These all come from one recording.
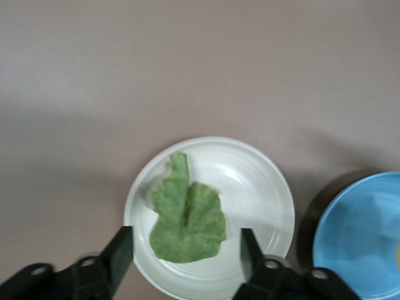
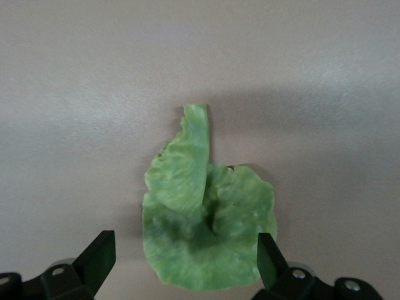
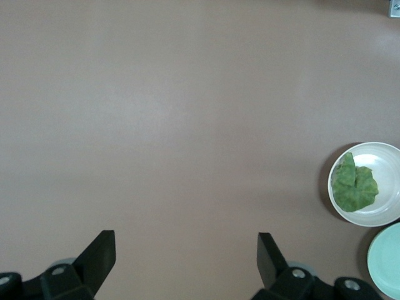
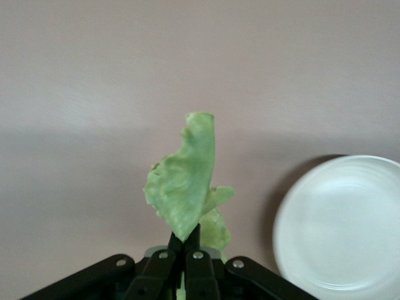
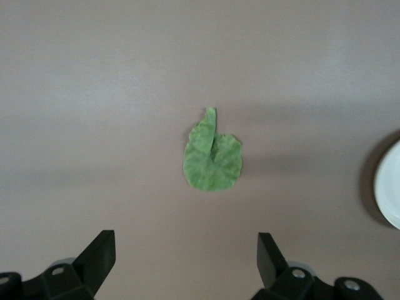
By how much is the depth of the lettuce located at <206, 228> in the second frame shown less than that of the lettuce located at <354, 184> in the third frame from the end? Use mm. 380 millimeters
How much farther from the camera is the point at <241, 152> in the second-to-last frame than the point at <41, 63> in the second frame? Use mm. 137 millimeters
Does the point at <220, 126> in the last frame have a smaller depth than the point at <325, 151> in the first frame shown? nope
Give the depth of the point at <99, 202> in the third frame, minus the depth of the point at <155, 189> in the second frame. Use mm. 457 millimeters
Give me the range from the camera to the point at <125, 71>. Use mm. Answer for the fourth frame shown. about 289 millimeters
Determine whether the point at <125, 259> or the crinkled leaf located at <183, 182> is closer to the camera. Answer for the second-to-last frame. the point at <125, 259>
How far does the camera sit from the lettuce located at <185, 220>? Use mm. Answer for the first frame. about 281 millimeters
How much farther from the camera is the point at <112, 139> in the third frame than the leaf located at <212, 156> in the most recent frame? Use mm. 185 millimeters
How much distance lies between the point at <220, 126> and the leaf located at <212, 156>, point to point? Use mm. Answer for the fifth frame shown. about 55 millimeters
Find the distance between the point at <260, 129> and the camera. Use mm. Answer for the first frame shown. about 295 millimeters
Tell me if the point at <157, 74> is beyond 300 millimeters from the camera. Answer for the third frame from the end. yep
